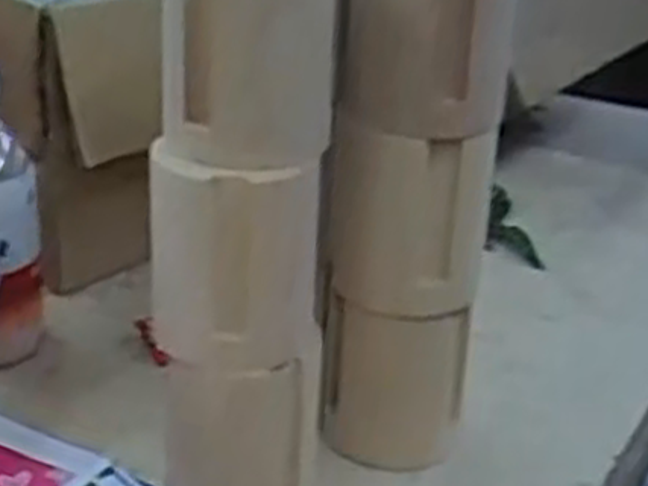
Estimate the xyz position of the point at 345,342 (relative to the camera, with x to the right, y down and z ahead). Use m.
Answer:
(0.011, 0.054, 0.660)

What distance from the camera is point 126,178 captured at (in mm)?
784

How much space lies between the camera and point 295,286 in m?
0.579

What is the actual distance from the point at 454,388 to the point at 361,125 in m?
0.192

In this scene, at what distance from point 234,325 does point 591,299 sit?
0.371m

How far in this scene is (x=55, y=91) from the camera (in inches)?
29.62

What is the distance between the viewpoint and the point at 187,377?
1.939 feet

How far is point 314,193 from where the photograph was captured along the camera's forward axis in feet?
1.844

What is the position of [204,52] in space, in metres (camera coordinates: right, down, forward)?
(-0.053, -0.084, 0.531)

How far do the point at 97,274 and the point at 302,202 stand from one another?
0.303m

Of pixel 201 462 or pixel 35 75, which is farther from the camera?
pixel 35 75

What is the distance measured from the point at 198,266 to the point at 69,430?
18.8cm

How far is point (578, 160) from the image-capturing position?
1079mm

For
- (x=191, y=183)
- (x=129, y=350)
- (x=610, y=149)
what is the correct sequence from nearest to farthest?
(x=191, y=183) < (x=129, y=350) < (x=610, y=149)

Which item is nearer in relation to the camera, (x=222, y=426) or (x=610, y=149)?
(x=222, y=426)

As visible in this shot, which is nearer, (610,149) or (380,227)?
(380,227)

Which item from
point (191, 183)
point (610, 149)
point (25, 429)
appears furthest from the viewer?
point (610, 149)

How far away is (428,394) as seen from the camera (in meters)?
0.701

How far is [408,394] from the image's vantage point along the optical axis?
0.698m

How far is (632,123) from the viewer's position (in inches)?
48.64

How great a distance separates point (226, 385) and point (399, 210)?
120 mm

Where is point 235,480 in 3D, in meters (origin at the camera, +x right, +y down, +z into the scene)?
(-0.045, 0.121, 0.616)

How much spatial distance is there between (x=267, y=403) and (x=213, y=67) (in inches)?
6.65
